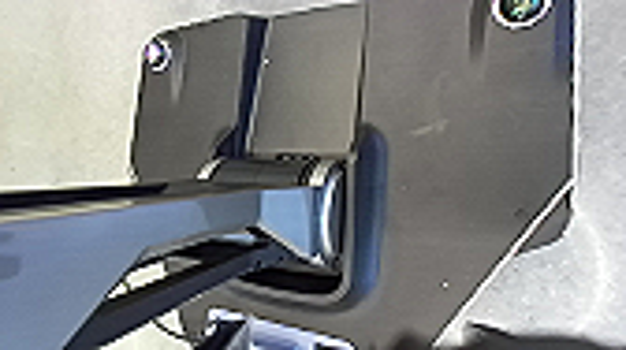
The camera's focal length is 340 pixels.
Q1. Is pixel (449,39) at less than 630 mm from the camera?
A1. yes

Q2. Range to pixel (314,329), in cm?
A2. The depth is 41.6 cm.

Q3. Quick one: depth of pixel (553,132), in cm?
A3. Its depth is about 34.7 cm.

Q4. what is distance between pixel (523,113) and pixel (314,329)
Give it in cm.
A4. ~34.5 cm

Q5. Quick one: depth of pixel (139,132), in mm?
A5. Close to 598 mm.

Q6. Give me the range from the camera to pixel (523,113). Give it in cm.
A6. That's 35.9 cm.

